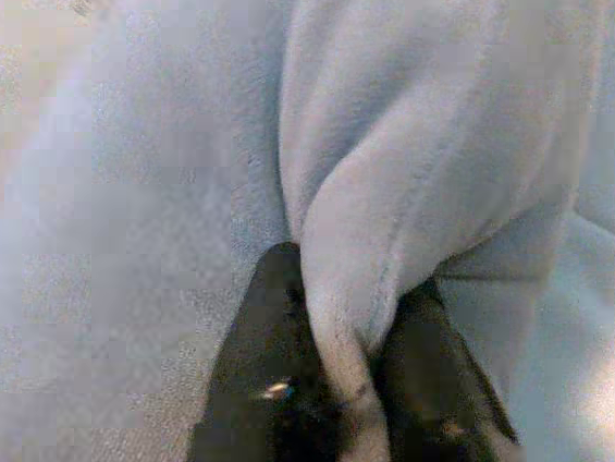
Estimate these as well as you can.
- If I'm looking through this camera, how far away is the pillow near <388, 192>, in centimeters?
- 6.8 centimeters.
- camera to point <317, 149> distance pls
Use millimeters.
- 83 millimeters.
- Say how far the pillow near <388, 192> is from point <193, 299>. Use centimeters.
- 4.8 centimeters.
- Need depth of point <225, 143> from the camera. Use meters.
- 0.101 meters.
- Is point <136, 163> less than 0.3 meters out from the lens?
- Yes.
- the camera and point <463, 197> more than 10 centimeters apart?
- No.
